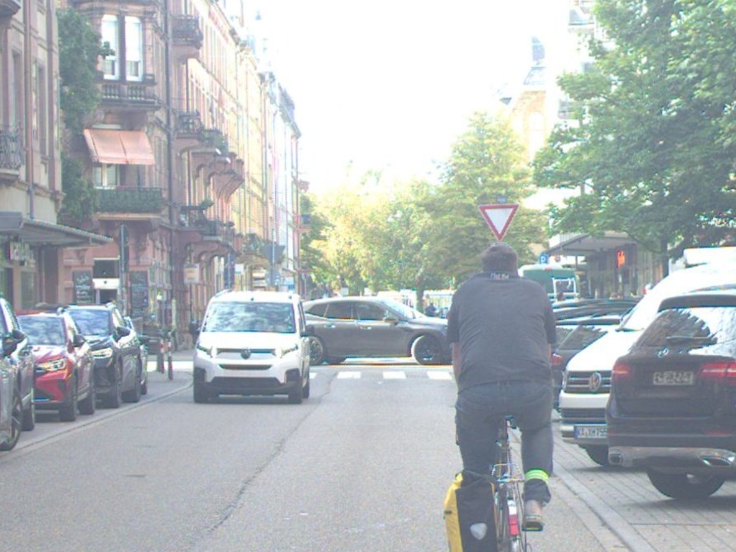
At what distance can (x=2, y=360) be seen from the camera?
26257 mm

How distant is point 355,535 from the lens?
62.3ft

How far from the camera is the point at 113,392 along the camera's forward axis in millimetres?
39791

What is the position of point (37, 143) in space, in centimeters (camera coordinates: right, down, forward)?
(-673, -268, 5816)

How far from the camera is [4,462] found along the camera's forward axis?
26805 mm

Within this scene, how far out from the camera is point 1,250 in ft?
179

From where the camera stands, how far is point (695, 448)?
67.4 ft

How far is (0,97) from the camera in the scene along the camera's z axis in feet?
185

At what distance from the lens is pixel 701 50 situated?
182 ft

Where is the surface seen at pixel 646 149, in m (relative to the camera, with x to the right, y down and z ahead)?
(5.59, -2.52, 57.02)

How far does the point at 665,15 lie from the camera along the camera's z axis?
188ft
